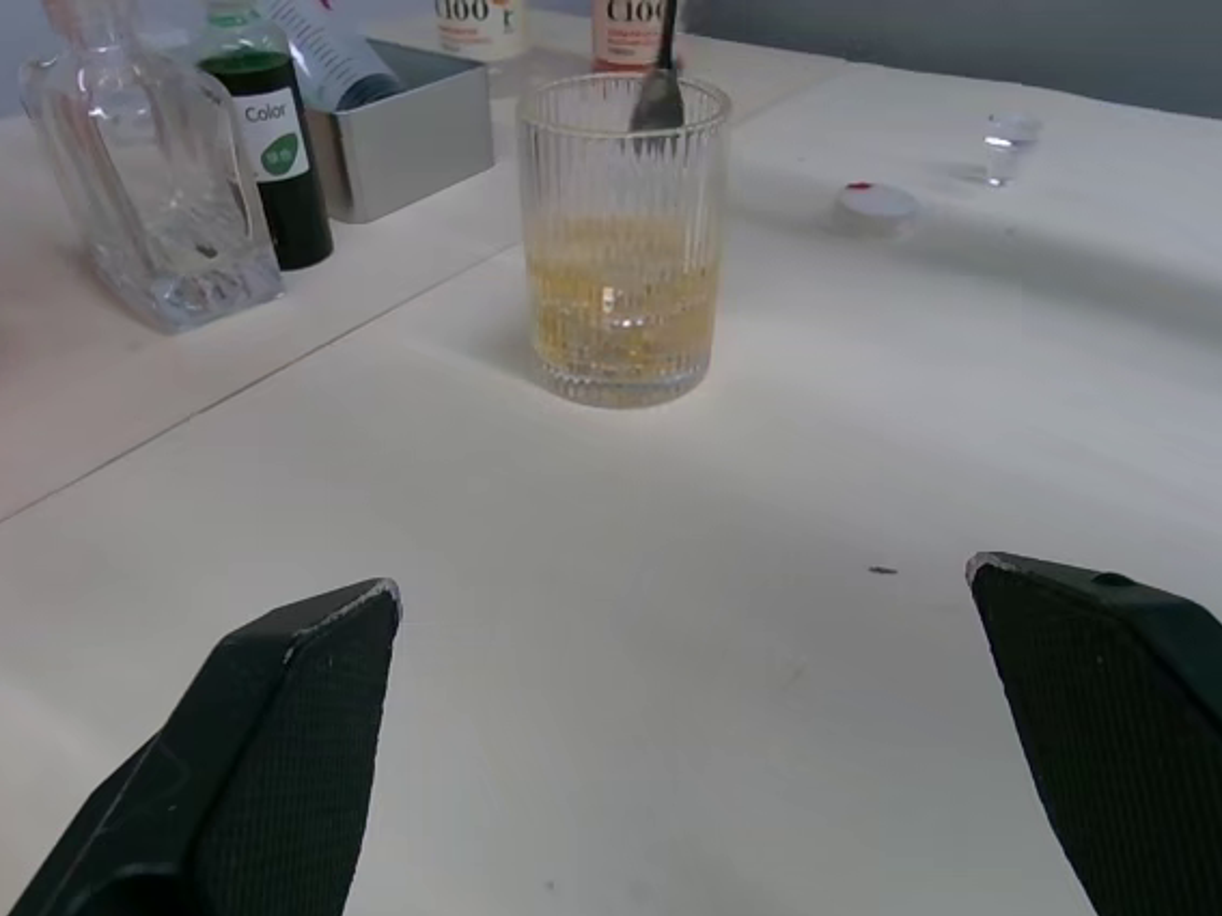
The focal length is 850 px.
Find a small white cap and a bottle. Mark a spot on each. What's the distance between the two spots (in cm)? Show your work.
Small white cap: at (873, 210), depth ≈ 41.1 cm
Bottle: at (136, 128), depth ≈ 30.5 cm
Offset across the image ≈ 30.1 cm
Depth offset = 41.1 - 30.5 = 10.6 cm
Straight-line distance = √(offset across the image² + depth offset²) = √(30.1² + 10.6²) = 31.9 cm
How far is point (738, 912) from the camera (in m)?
0.17
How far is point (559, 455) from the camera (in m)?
0.29
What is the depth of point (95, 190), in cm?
31.7
